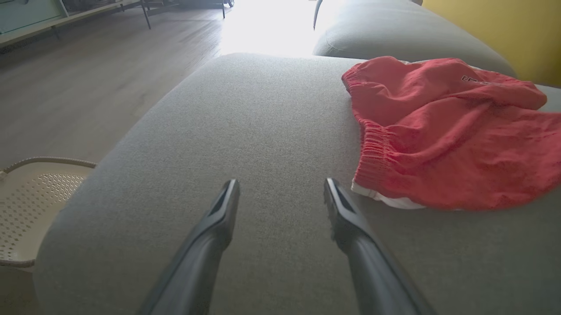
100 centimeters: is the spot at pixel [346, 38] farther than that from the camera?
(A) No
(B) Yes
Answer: (A) No
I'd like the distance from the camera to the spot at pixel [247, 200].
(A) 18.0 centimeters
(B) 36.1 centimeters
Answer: (A) 18.0 centimeters
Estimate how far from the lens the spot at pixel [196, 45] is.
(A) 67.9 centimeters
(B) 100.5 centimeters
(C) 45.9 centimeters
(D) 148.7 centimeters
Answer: (D) 148.7 centimeters
